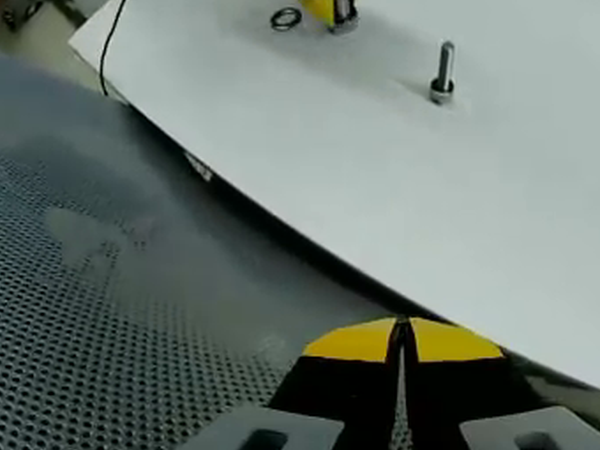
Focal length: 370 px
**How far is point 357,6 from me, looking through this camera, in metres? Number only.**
0.344

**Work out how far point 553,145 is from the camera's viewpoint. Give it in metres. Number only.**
0.241

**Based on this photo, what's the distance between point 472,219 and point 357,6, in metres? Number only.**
0.261

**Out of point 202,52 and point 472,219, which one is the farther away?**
point 202,52

